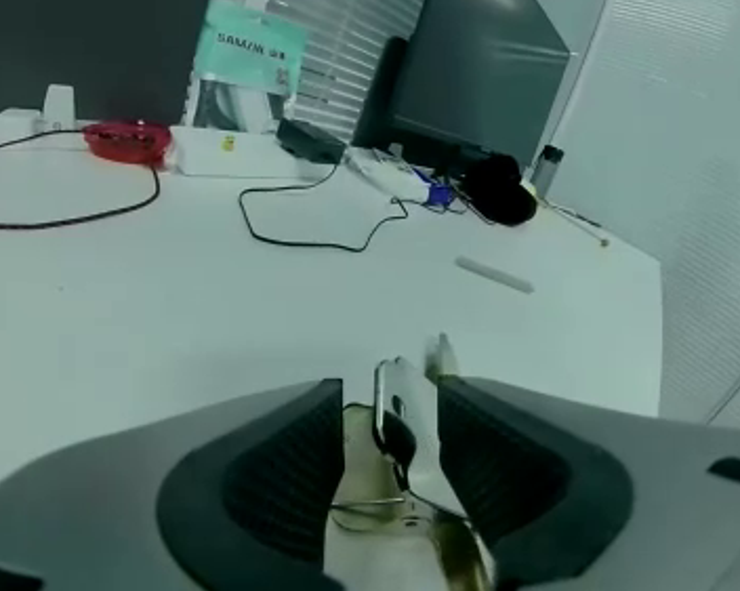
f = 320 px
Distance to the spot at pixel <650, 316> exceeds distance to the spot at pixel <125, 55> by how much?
~131 mm
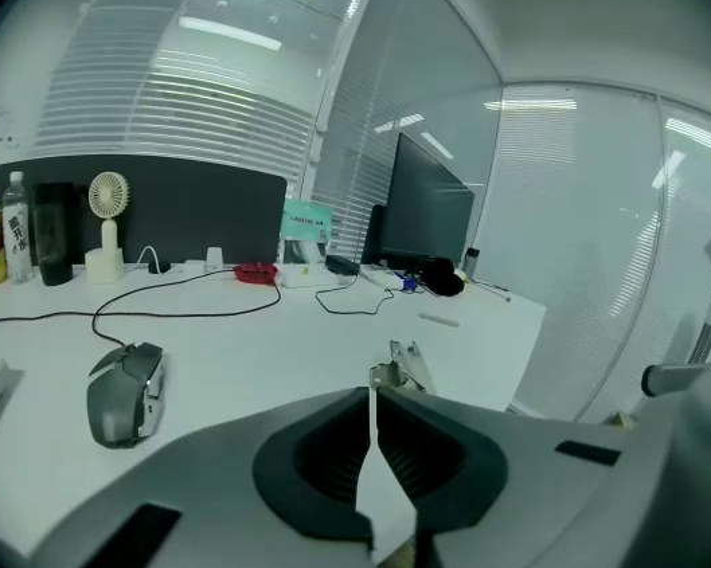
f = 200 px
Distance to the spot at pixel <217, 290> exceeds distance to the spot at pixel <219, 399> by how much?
~207 mm
